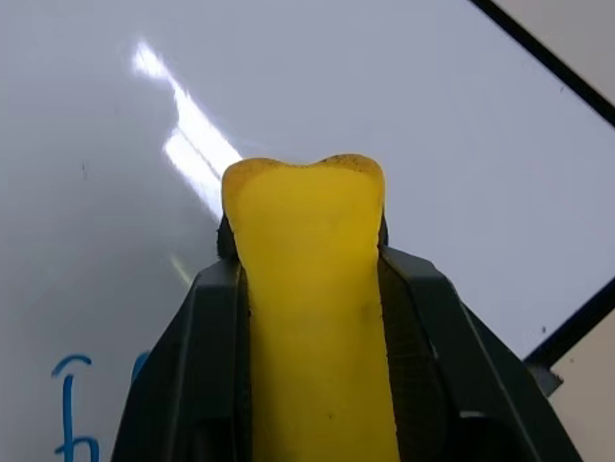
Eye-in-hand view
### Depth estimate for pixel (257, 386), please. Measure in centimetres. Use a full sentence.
From the viewpoint of this photo, pixel (257, 386) is 8.6 centimetres away.

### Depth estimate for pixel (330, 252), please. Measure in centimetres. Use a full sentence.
From the viewpoint of this photo, pixel (330, 252) is 9.4 centimetres away.

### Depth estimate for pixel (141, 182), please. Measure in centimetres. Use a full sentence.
From the viewpoint of this photo, pixel (141, 182) is 13.8 centimetres away.

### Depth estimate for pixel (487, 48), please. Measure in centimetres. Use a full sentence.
From the viewpoint of this photo, pixel (487, 48) is 14.1 centimetres away.

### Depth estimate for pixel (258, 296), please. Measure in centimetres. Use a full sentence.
From the viewpoint of this photo, pixel (258, 296) is 9.1 centimetres away.

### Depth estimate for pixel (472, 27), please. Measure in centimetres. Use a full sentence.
From the viewpoint of this photo, pixel (472, 27) is 14.3 centimetres away.

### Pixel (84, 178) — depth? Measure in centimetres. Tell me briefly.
The picture puts pixel (84, 178) at a depth of 13.8 centimetres.

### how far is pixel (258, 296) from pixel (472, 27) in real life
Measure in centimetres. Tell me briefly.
The Euclidean distance from pixel (472, 27) to pixel (258, 296) measures 9.9 centimetres.

